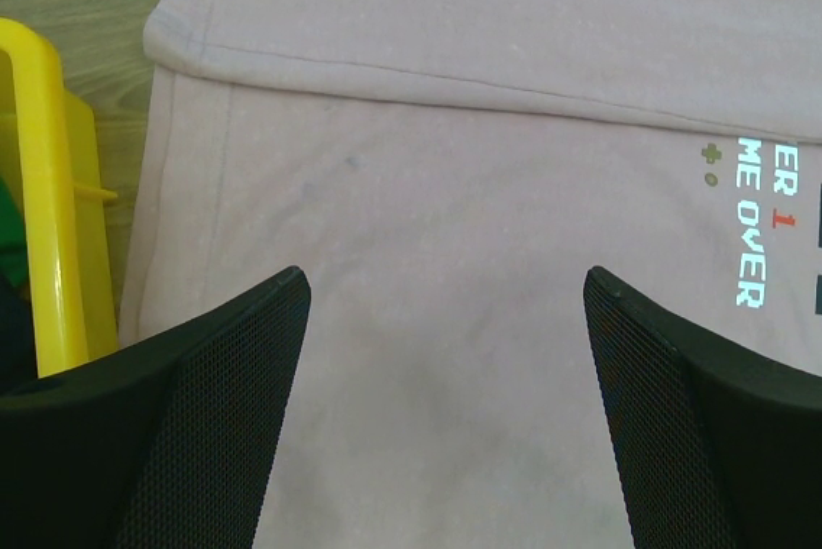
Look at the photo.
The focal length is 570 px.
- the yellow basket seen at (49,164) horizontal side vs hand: Left.
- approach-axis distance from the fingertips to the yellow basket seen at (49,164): 61 millimetres.
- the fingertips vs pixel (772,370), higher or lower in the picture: Higher.
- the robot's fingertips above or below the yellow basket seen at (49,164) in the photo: Below.
